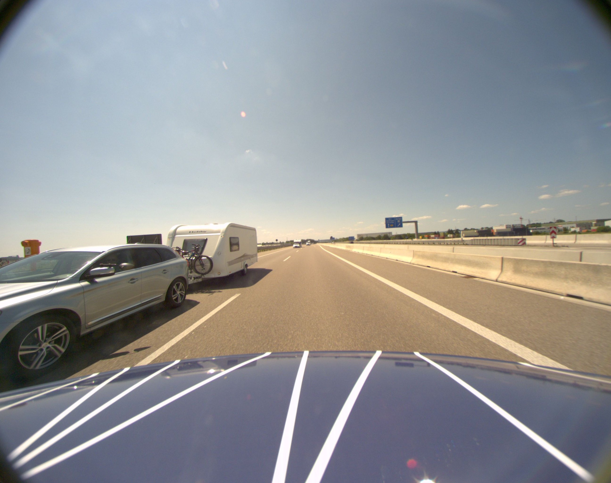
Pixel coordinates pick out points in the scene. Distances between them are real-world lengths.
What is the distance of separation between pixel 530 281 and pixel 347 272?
21.8 feet

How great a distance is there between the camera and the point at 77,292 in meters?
3.23

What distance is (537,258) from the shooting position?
8117 mm

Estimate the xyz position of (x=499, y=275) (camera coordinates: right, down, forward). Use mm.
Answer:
(6278, 1029, 7001)

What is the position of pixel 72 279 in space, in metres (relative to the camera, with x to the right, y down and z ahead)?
(-4.90, 0.75, 4.48)

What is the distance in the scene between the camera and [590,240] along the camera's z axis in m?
25.4

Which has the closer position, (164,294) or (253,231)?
(164,294)

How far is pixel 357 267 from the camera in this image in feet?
42.9

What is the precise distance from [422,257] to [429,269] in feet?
3.51

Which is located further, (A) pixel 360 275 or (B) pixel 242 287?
(A) pixel 360 275

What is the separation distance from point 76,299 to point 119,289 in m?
0.65

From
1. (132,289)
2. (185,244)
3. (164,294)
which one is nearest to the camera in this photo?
(132,289)

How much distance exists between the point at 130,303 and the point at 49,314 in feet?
4.05

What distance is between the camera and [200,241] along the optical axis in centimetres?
830

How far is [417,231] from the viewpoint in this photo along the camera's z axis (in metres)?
78.3

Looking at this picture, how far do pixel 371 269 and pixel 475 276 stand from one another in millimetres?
4931

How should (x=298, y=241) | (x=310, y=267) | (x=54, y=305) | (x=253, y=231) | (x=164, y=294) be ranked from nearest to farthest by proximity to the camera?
1. (x=54, y=305)
2. (x=164, y=294)
3. (x=253, y=231)
4. (x=310, y=267)
5. (x=298, y=241)

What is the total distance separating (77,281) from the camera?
4.57 metres

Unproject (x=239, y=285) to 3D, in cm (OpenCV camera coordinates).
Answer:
(-271, 169, 867)

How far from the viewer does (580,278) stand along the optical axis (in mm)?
4943

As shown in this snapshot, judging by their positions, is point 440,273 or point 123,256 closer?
point 123,256

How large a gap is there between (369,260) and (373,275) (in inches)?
292

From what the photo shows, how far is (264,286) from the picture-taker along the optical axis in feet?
27.1
